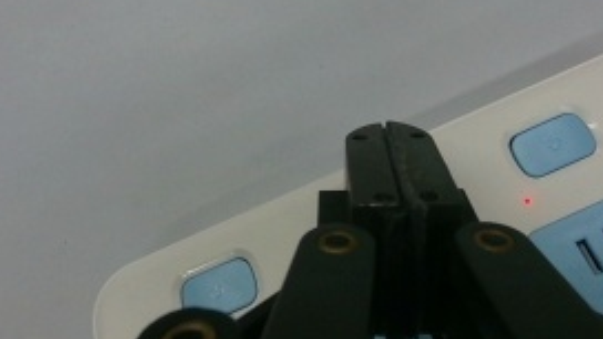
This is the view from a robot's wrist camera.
(1) Estimate the blue button at pixel (550, 147)'s real width, not how big it looks in the image.
Solution: Probably around 1.0 cm.
(2) From where this photo was taken, how far away is the blue button at pixel (550, 147)?
Solution: About 11.0 cm.
(3) Sanity check: how long is the blue button at pixel (550, 147) really?
Solution: 1.8 cm or so.
